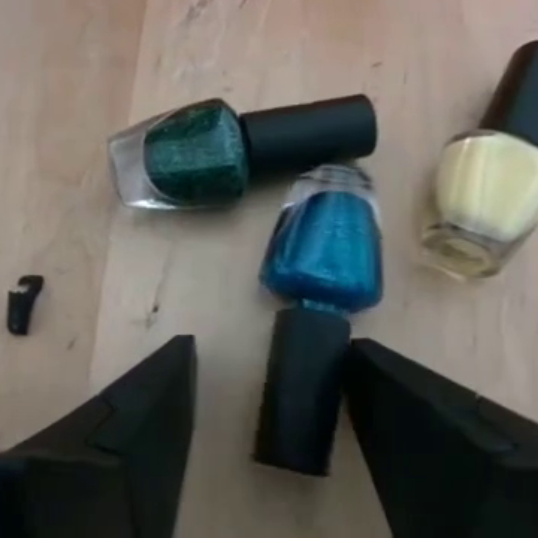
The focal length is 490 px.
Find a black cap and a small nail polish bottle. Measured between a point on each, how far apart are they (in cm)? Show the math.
Black cap: at (532, 88), depth ≈ 10.6 cm
Small nail polish bottle: at (190, 156), depth ≈ 10.3 cm
Gap across the image ≈ 7.7 cm
Depth gap = 10.6 - 10.3 = 0.3 cm
Total distance = √(gap across the image² + depth gap²) = √(7.7² + 0.3²) = 7.7 cm
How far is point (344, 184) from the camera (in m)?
0.10
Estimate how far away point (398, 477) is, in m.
0.08
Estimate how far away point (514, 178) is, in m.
0.10
